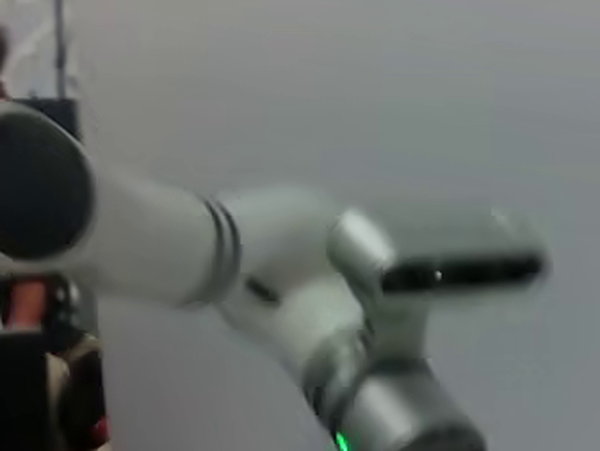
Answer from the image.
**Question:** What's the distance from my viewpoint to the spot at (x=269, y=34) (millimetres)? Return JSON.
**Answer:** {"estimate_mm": 722}

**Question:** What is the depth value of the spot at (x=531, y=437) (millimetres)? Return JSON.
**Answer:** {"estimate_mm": 754}

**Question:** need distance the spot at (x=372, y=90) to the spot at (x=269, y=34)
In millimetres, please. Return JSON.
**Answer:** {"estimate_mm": 76}

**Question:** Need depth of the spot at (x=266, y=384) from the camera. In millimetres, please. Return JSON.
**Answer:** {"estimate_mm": 756}

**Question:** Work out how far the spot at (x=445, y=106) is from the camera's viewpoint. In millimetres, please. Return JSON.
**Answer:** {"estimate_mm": 721}

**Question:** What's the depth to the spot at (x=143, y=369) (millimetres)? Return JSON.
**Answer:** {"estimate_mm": 761}

